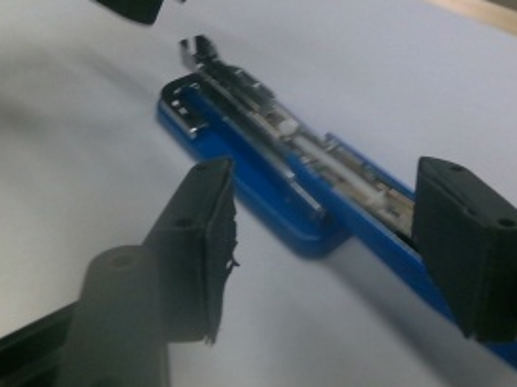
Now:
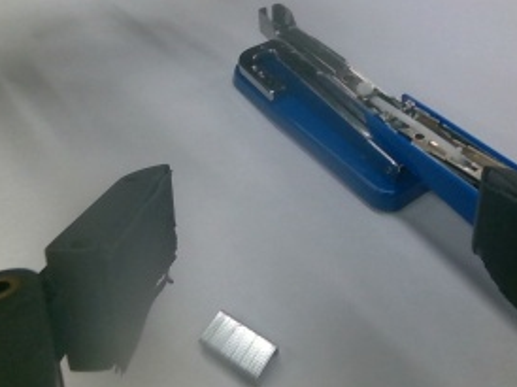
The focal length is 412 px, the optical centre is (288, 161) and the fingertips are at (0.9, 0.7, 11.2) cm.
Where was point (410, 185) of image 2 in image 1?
[334, 231]
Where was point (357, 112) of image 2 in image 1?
[280, 152]
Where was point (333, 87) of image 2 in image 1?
[255, 126]
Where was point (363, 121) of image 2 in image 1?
[286, 162]
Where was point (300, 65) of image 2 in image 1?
[223, 100]
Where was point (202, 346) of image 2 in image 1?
out of view
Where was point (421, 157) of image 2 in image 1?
[344, 203]
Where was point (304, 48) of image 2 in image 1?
[227, 82]
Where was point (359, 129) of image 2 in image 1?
[282, 170]
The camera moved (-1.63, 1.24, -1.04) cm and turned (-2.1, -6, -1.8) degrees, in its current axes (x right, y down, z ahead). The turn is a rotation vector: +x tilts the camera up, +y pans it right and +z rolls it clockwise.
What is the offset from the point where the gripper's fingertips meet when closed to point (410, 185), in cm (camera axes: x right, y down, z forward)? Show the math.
In image 1: (334, 231)
Lens distortion: small
Without the rotation = (334, 231) rotated by (2.1, 6, 1.8) degrees = (376, 219)
Parallax in x = 376 - 410 = -34 px
Pixels from centre = 376 - 288 = 88 px
Depth = (focal length * move right - pixels from centre * move ahead) / parallax = (412 * (-1.63) - 88 * (-1.04)) / (-34) = (-671.56 - (-91.52)) / (-34) = -580.04 / (-34) = 17.1 cm
Right of the camera = (x - centre x) * depth / focal length = (410 - 288) * 17.1 / 412 = 5.1 cm
Down from the camera = (y - centre y) * depth / focal length = (185 - 161) * 17.1 / 412 = 1.0 cm
Offset = (right, down, depth) - fingertips = (5.1, 1.0, 17.1) - (0.9, 0.7, 11.2) = (4.2, 0.3, 5.9) cm
Is that point where the fingertips would close? no
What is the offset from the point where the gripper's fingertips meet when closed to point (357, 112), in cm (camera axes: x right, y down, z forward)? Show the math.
In image 1: (280, 152)
Lens distortion: small
Without the rotation = (280, 152) rotated by (2.1, 6, 1.8) degrees = (324, 137)
Parallax in x = 324 - 357 = -33 px
Pixels from centre = 324 - 288 = 36 px
Depth = (focal length * move right - pixels from centre * move ahead) / parallax = (412 * (-1.63) - 36 * (-1.04)) / (-33) = (-671.56 - (-37.44)) / (-33) = -634.12 / (-33) = 19.2 cm
Right of the camera = (x - centre x) * depth / focal length = (357 - 288) * 19.2 / 412 = 3.2 cm
Down from the camera = (y - centre y) * depth / focal length = (112 - 161) * 19.2 / 412 = -2.3 cm
Offset = (right, down, depth) - fingertips = (3.2, -2.3, 19.2) - (0.9, 0.7, 11.2) = (2.3, -3.0, 8.0) cm
Is that point where the fingertips would close? no
